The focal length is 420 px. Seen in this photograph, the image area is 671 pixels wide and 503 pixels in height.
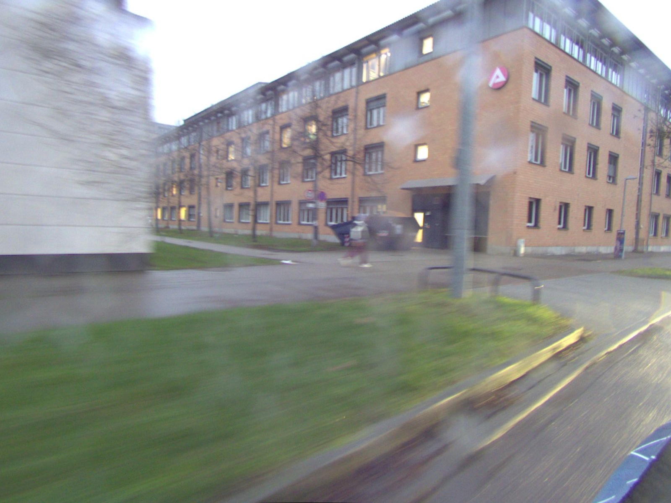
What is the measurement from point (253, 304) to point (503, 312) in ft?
12.0

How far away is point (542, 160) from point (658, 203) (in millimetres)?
20133

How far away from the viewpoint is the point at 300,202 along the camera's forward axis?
1414 inches

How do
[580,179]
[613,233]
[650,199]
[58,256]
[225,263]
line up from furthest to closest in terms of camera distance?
[650,199] → [613,233] → [580,179] → [225,263] → [58,256]

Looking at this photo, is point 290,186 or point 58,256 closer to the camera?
point 58,256

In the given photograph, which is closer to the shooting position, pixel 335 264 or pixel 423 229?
pixel 335 264

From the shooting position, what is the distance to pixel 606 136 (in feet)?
93.2

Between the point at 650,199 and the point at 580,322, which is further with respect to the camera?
the point at 650,199

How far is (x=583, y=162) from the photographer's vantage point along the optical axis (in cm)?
2623

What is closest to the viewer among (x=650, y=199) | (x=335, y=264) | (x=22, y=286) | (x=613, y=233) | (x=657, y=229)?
(x=22, y=286)

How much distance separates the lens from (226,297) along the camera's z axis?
6972 mm

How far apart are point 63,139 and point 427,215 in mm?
20582

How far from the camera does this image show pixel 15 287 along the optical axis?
6.81 metres

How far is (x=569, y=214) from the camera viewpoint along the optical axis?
2594 cm

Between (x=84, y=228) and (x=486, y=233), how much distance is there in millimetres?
19846

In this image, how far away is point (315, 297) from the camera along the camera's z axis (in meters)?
6.98

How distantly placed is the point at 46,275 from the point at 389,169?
22.5 metres

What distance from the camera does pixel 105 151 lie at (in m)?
9.12

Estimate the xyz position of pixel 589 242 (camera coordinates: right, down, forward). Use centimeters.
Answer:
(1624, -55, 2775)

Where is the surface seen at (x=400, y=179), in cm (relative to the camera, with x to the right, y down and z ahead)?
(416, -446, 2714)

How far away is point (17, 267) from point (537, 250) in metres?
23.0

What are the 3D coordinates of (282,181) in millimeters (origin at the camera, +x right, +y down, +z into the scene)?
(-4911, -6246, 38255)

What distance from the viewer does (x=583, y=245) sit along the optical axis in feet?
89.0
